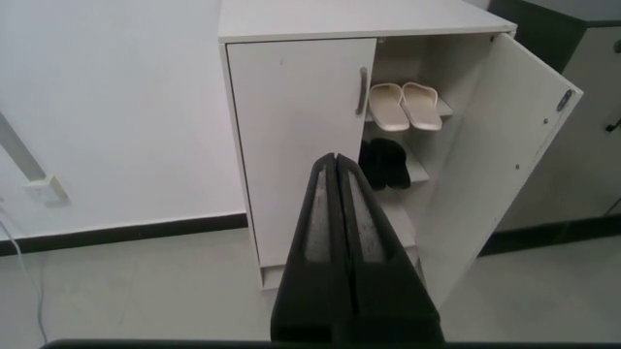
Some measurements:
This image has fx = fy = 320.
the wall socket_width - 8.9cm
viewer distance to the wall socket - 92.7cm
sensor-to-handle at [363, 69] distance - 56.0cm
